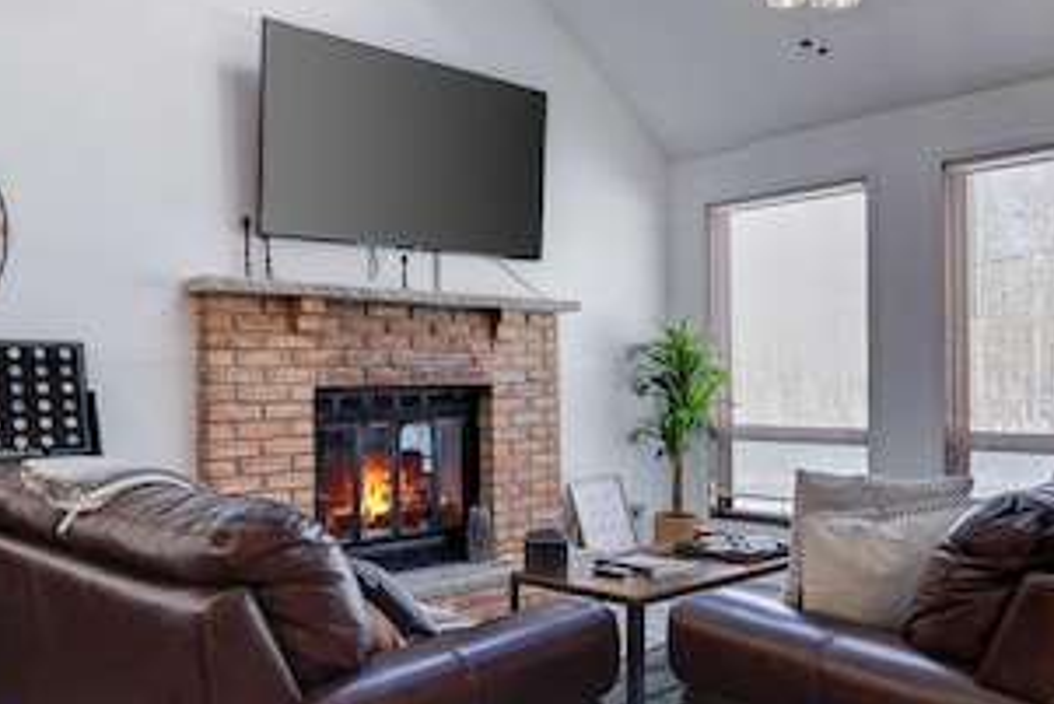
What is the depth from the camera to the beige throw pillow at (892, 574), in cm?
218.0
